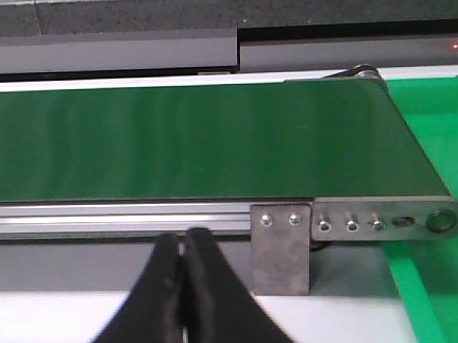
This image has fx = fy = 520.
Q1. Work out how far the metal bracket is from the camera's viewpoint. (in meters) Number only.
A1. 0.286

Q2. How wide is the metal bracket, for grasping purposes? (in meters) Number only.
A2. 0.031

